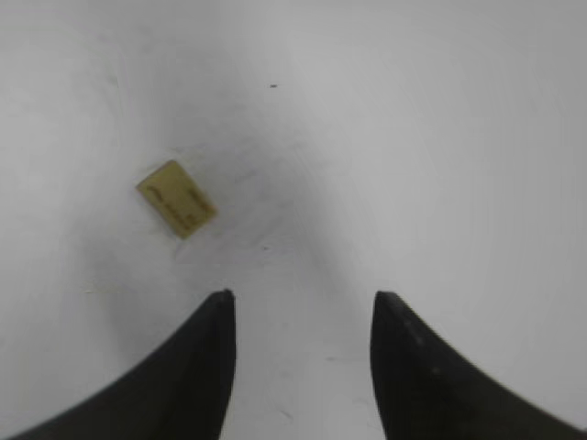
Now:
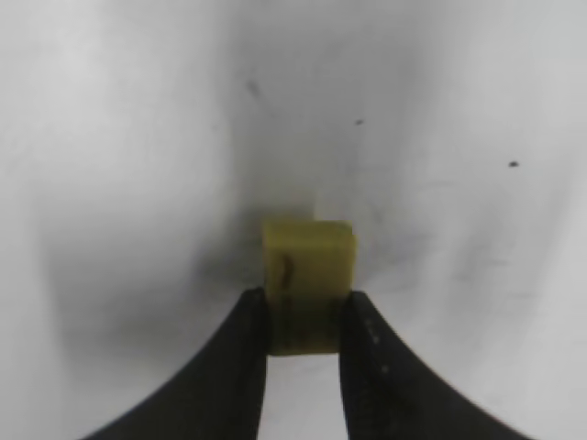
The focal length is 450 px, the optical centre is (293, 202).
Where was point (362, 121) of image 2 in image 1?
[208, 63]
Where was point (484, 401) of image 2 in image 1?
[367, 240]
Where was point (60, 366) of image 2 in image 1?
[70, 272]
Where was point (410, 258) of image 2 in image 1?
[271, 143]
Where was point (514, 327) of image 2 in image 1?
[358, 177]
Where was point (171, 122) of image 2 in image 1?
[101, 87]
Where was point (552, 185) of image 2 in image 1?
[333, 77]
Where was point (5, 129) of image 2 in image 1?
[9, 112]
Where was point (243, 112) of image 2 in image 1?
[140, 72]
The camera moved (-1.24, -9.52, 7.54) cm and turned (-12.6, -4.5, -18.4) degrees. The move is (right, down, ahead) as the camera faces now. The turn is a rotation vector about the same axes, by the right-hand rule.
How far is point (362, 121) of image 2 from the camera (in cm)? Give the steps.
Match in image 1: (208, 63)
Lens distortion: small
Corrected for the turn = (208, 63) rotated by (12.6, 4.5, 18.4) degrees = (306, -69)
Parallax in y = -69 - 121 = -190 px
Pixels from centre = -69 - 202 = -271 px
Depth = (focal length × move down - pixels from centre × move ahead) / parallax = (450 × (-9.52) - (-271) × 7.54) / (-190) = (-4284 - (-2043.34)) / (-190) = -2240.66 / (-190) = 11.8 cm
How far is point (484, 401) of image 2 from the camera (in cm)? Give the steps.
Match in image 1: (367, 240)
Lens distortion: small
Corrected for the turn = (367, 240) rotated by (12.6, 4.5, 18.4) degrees = (403, 170)
Parallax in y = 170 - 401 = -231 px
Pixels from centre = 170 - 202 = -32 px
Depth = (focal length × move down - pixels from centre × move ahead) / parallax = (450 × (-9.52) - (-32) × 7.54) / (-231) = (-4284 - (-241.28)) / (-231) = -4042.72 / (-231) = 17.5 cm
